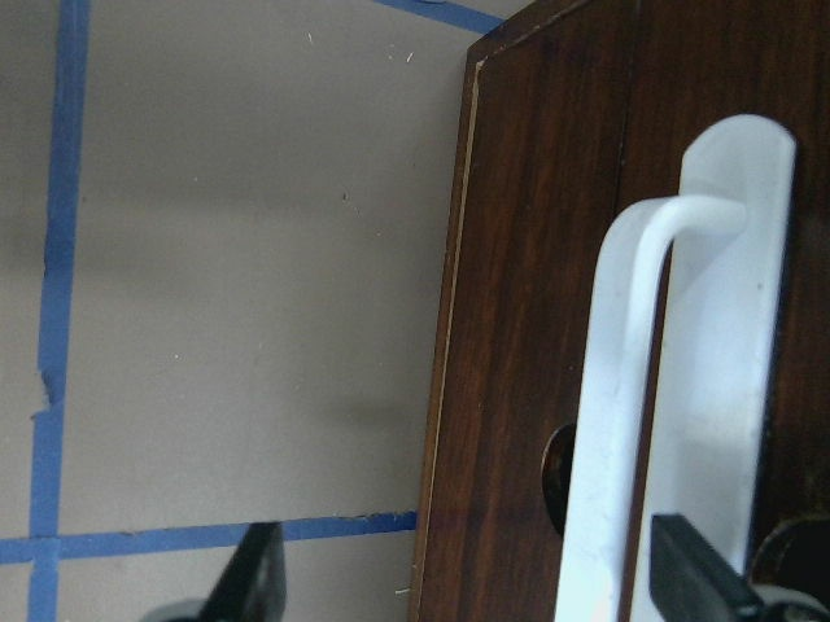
Distance from the claw tips to the white handle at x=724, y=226 is estimated at 10 centimetres.
